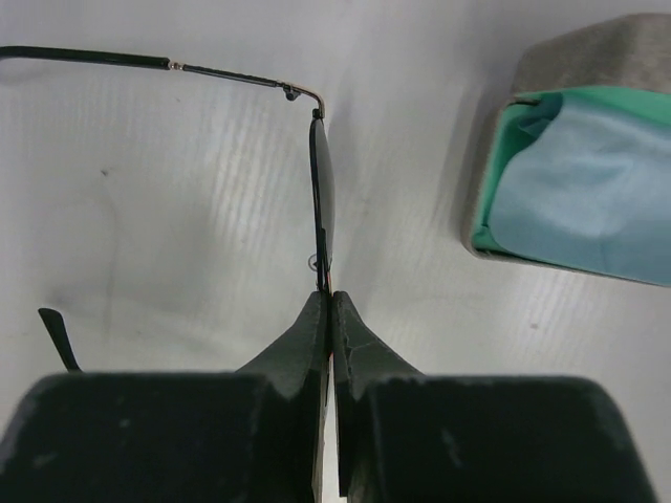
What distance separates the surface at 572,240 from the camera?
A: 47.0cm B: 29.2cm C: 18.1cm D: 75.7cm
C: 18.1cm
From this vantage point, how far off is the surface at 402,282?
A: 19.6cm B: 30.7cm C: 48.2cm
A: 19.6cm
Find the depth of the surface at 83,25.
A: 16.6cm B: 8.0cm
A: 16.6cm
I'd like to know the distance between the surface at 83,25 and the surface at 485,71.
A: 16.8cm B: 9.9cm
A: 16.8cm
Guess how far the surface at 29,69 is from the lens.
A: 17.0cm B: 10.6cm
A: 17.0cm
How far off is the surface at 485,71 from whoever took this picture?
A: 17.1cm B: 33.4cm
A: 17.1cm
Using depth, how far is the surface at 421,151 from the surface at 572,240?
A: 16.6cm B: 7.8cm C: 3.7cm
B: 7.8cm
